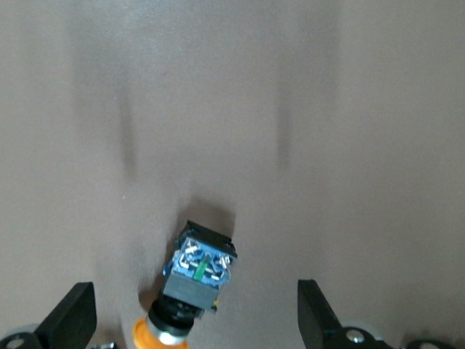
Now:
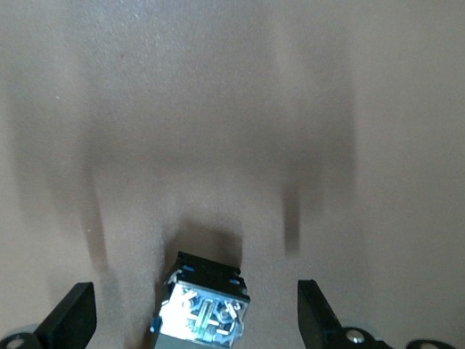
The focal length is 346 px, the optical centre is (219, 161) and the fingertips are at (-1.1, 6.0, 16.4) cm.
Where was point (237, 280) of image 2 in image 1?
[229, 245]
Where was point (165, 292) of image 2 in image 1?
[176, 246]
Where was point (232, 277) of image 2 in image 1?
[225, 241]
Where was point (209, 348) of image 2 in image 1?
[204, 288]
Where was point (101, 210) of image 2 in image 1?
[134, 184]
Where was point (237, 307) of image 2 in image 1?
[227, 261]
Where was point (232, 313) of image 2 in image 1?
[224, 265]
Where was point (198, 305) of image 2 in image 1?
[200, 256]
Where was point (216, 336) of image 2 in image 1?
[210, 280]
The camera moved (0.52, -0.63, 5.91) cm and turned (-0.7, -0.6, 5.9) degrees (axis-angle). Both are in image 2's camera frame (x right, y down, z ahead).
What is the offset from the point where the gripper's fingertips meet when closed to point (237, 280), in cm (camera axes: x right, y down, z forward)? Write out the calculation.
Same point in image 1: (229, 245)
Lens distortion: small
Without the rotation = (229, 245) rotated by (0.7, 0.6, -5.9) degrees = (241, 239)
Shift in y = 239 - 280 = -41 px
Pixels from centre = 239 - 161 = 78 px
Depth = (focal length · move down - pixels from centre · move ahead) / shift = (346 · (-0.63) - 78 · 5.91) / (-41) = (-217.98 - 460.98) / (-41) = -678.96 / (-41) = 16.6 cm
Right of the camera = (x - centre x) · depth / focal length = (237 - 219) · 16.6 / 346 = 0.9 cm
Down from the camera = (y - centre y) · depth / focal length = (280 - 161) · 16.6 / 346 = 5.7 cm
Offset = (right, down, depth) - fingertips = (0.9, 5.7, 16.6) - (-1.1, 6.0, 16.4) = (2.0, -0.3, 0.2) cm
Is that point where the fingertips would close? yes
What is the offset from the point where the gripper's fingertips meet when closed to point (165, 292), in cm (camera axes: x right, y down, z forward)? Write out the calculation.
Same point in image 1: (176, 246)
Lens distortion: small
Without the rotation = (176, 246) rotated by (0.7, 0.6, -5.9) degrees = (188, 245)
Shift in y = 245 - 292 = -47 px
Pixels from centre = 245 - 161 = 84 px
Depth = (focal length · move down - pixels from centre · move ahead) / shift = (346 · (-0.63) - 84 · 5.91) / (-47) = (-217.98 - 496.44) / (-47) = -714.42 / (-47) = 15.2 cm
Right of the camera = (x - centre x) · depth / focal length = (165 - 219) · 15.2 / 346 = -2.4 cm
Down from the camera = (y - centre y) · depth / focal length = (292 - 161) · 15.2 / 346 = 5.8 cm
Offset = (right, down, depth) - fingertips = (-2.4, 5.8, 15.2) - (-1.1, 6.0, 16.4) = (-1.3, -0.2, -1.2) cm
Is that point where the fingertips would close? yes
